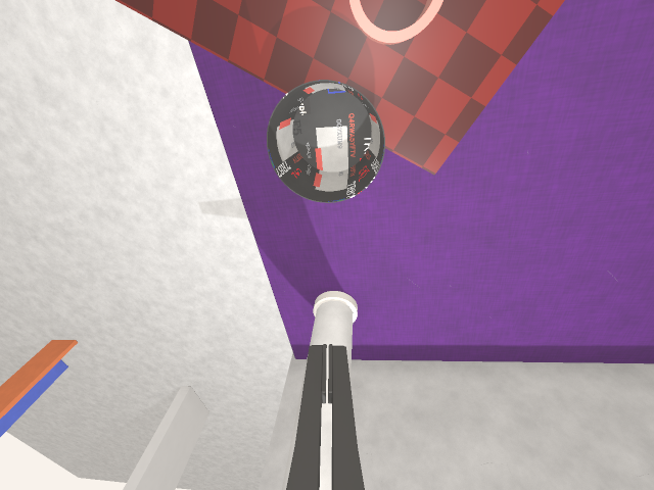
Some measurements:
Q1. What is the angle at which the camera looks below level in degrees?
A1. 56

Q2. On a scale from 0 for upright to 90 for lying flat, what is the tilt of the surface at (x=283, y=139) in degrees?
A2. 11

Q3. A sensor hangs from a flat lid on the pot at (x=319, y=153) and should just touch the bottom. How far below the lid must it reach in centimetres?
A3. 7.8

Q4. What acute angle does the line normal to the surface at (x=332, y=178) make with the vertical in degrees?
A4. 78

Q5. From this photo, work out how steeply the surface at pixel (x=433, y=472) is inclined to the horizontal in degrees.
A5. 90

